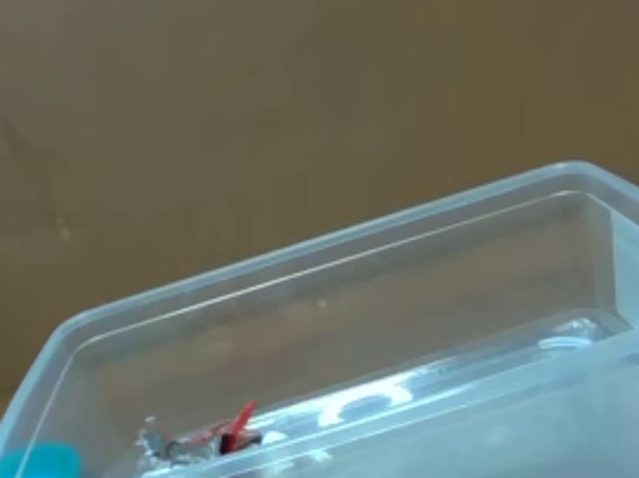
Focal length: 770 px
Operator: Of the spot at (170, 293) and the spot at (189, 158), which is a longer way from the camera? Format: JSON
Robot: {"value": "spot at (189, 158)"}
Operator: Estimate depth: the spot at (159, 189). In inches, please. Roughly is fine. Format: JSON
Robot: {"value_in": 24}
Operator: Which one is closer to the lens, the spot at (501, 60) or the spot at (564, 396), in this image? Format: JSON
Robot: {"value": "spot at (564, 396)"}
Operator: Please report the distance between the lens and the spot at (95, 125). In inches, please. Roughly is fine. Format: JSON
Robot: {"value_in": 23}
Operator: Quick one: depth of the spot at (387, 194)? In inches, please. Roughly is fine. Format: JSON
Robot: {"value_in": 24}
